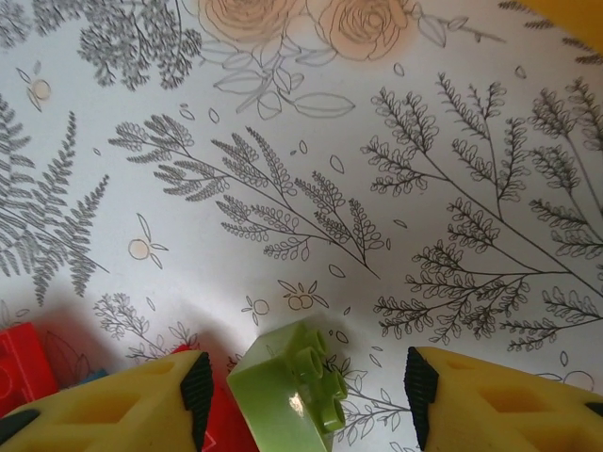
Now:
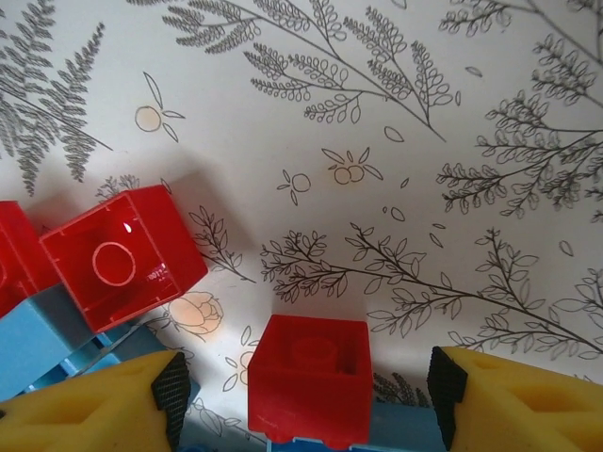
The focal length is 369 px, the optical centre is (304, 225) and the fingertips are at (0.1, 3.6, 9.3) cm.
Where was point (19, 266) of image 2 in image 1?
[21, 376]
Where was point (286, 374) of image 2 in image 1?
out of view
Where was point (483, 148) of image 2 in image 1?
[411, 285]
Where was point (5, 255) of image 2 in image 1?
[12, 367]
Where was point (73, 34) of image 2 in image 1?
[84, 182]
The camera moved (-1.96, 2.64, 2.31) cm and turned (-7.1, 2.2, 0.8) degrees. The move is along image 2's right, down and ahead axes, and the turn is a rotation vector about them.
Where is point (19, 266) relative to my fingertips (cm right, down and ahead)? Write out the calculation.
Same point in image 1: (21, 376)
Lens distortion: small
Without the rotation = (21, 376) rotated by (7.1, -2.2, -0.8) degrees = (12, 332)
Shift in y = 332 - 266 = 66 px
Pixels from centre = 332 - 225 = 107 px
Depth = (focal length * move down - pixels from centre * move ahead) / shift = (369 * 2.64 - 107 * 2.31) / 66 = (974.16 - 247.17) / 66 = 726.99 / 66 = 11.0 cm
Right of the camera = (x - centre x) * depth / focal length = (19 - 304) * 11.0 / 369 = -8.5 cm
Down from the camera = (y - centre y) * depth / focal length = (266 - 225) * 11.0 / 369 = 1.2 cm
Offset = (right, down, depth) - fingertips = (-8.5, 1.2, 11.0) - (0.1, 3.6, 9.3) = (-8.6, -2.4, 1.7) cm
Between the fingers? no
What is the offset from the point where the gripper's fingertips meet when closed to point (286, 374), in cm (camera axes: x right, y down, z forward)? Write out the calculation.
Same point in image 1: out of view, so can't triangulate
Depth: about 9.1 cm
Right of the camera = (x - centre x) * depth / focal length = (286 - 304) * 9.1 / 369 = -0.4 cm
Down from the camera = (y - centre y) * depth / focal length = (374 - 225) * 9.1 / 369 = 3.7 cm
Offset = (right, down, depth) - fingertips = (-0.4, 3.7, 9.1) - (0.1, 3.6, 9.3) = (-0.5, 0.1, -0.2) cm
Between the fingers? yes
